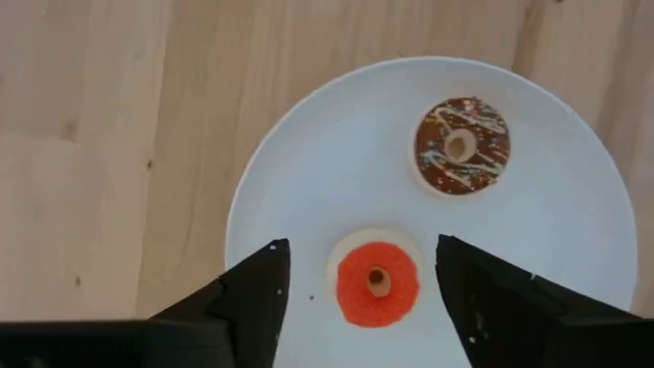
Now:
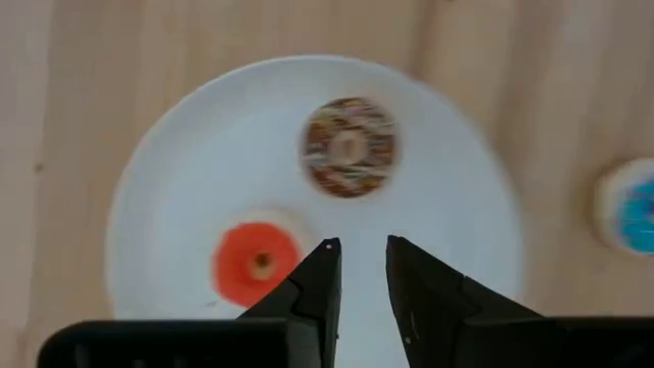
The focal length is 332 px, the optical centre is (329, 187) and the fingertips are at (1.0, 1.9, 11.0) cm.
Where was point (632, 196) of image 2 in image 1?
out of view
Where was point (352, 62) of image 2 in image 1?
[470, 64]
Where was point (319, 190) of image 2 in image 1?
[428, 189]
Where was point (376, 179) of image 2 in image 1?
[491, 176]
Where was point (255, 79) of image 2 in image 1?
[371, 80]
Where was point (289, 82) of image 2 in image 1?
[406, 82]
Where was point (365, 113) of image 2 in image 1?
[479, 113]
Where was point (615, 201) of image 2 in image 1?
out of view
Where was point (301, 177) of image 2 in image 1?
[413, 177]
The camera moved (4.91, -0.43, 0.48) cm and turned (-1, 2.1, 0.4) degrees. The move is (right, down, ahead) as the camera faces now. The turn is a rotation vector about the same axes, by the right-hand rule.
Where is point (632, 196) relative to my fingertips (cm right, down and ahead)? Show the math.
Same point in image 1: out of view, so can't triangulate
Depth ≈ 16.1 cm
Right of the camera ≈ 14.9 cm
Down from the camera ≈ 0.5 cm
From the fingertips = (right, down, depth) − fingertips = (14.9, 0.5, 16.1) − (1.0, 1.9, 11.0) = (13.9, -1.4, 5.1) cm
Is that point where the fingertips would close? no
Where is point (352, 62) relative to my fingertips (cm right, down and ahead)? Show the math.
Same point in image 1: (470, 64)
Lens distortion: small
Without the rotation = (470, 64) rotated by (1, -2.1, -0.4) degrees = (456, 58)
Disparity in x = 456 − 352 = 104 px
Pixels from centre = 456 − 329 = 127 px
Depth = (focal length × move right − pixels from centre × move ahead) / disparity = (332 × 4.91 − 127 × 0.48) / 104 = (1630.12 − 60.96) / 104 = 1569.16 / 104 = 15.1 cm
Right of the camera = (x − centre x) × depth / focal length = (352 − 329) × 15.1 / 332 = 1.0 cm
Down from the camera = (y − centre y) × depth / focal length = (62 − 187) × 15.1 / 332 = -5.7 cm
From the fingertips = (right, down, depth) − fingertips = (1.0, -5.7, 15.1) − (1.0, 1.9, 11.0) = (0.0, -7.6, 4.1) cm
Is that point where the fingertips would close? no
